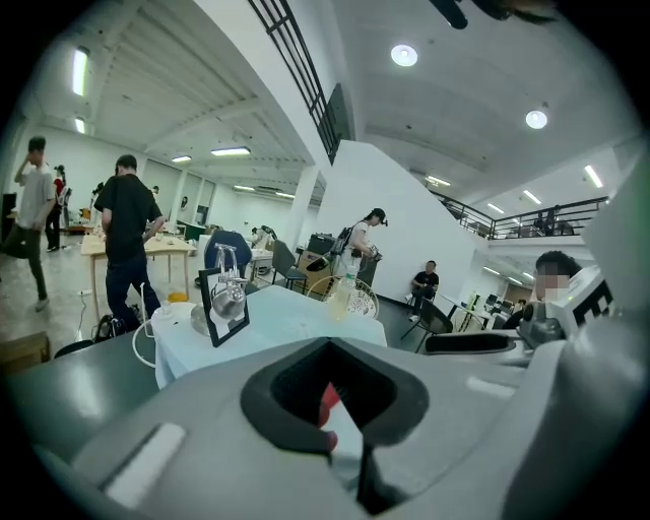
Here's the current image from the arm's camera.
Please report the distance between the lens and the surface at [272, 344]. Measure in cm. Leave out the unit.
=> 39.8
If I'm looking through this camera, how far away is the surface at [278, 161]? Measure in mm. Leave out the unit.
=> 3212
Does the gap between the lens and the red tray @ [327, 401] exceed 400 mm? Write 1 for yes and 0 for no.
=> 0
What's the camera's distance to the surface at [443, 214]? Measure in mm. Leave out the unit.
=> 2910
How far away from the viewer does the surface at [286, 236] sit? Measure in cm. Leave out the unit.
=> 280.7
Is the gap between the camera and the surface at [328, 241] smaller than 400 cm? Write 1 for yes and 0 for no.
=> 1
